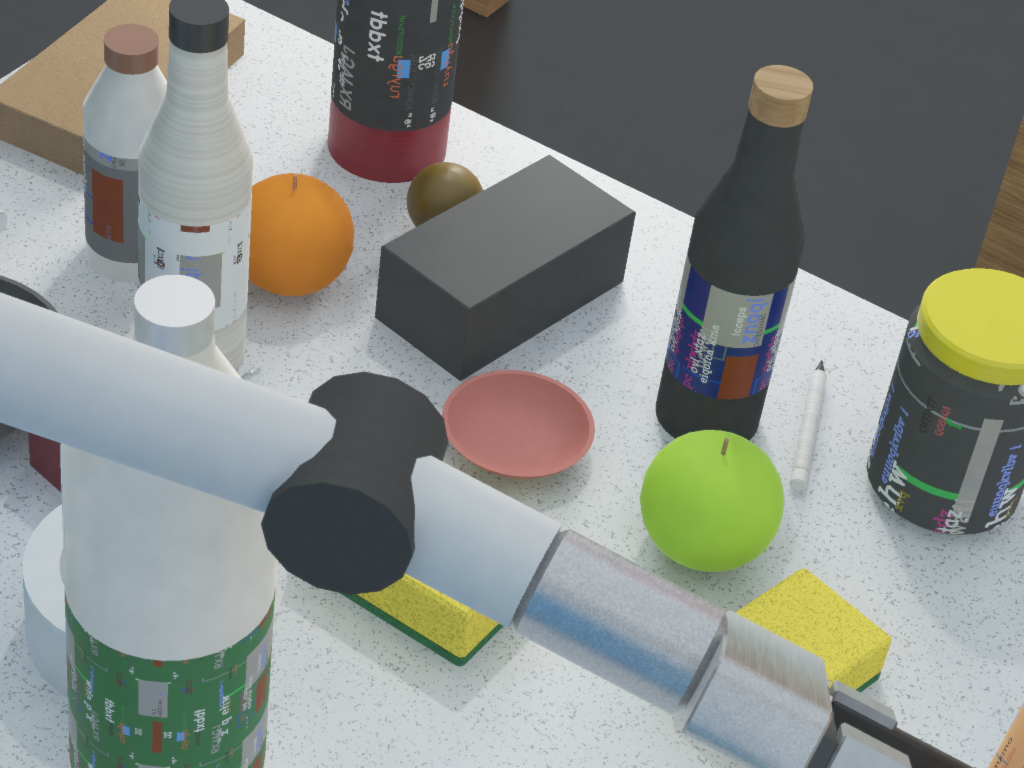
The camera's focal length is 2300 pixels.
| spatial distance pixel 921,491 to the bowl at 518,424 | 0.22 m. |
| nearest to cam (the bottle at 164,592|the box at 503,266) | The bottle. |
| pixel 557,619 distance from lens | 0.77 m. |
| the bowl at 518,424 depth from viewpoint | 1.28 m. |
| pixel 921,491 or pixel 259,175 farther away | Pixel 259,175. |
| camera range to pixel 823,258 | 2.80 m. |
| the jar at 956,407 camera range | 1.20 m. |
